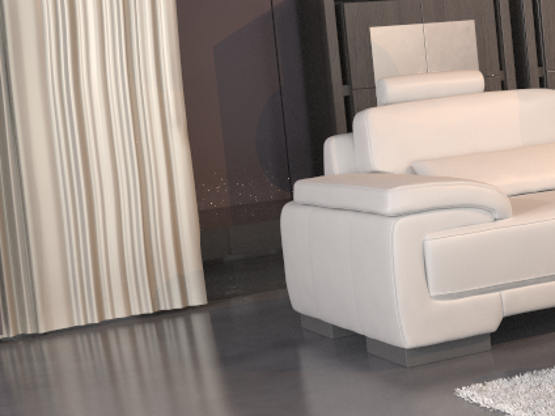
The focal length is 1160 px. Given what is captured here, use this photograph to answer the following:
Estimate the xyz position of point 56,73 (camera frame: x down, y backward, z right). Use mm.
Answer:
(-520, -4569, -846)

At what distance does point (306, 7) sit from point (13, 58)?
75.4 inches

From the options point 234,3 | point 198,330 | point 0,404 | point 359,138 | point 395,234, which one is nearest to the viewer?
point 395,234

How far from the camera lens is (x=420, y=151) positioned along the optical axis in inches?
158

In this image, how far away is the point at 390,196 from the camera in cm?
328

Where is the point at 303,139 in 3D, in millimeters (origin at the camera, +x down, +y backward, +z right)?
(-366, -6172, 138)

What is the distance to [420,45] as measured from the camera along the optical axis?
592 cm

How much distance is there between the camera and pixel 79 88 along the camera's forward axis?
4620 mm

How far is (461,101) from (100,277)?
1.61m

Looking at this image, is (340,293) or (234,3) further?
(234,3)

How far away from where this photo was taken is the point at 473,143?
4.08 metres

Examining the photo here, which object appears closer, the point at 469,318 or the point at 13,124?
the point at 469,318

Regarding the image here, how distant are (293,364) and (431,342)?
1.54 feet

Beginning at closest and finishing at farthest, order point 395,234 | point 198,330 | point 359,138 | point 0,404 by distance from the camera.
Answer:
point 395,234 < point 0,404 < point 359,138 < point 198,330

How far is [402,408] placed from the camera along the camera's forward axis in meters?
2.93

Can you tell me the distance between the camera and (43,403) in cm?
347

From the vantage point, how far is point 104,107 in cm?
464

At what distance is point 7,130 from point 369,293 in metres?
1.76

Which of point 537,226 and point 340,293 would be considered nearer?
point 537,226

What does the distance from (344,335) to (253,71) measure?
2.47m

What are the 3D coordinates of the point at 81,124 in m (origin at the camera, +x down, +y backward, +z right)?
(-0.33, -4.62, -0.76)

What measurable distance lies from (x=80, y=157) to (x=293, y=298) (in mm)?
1093

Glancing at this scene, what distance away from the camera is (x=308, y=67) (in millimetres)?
6055
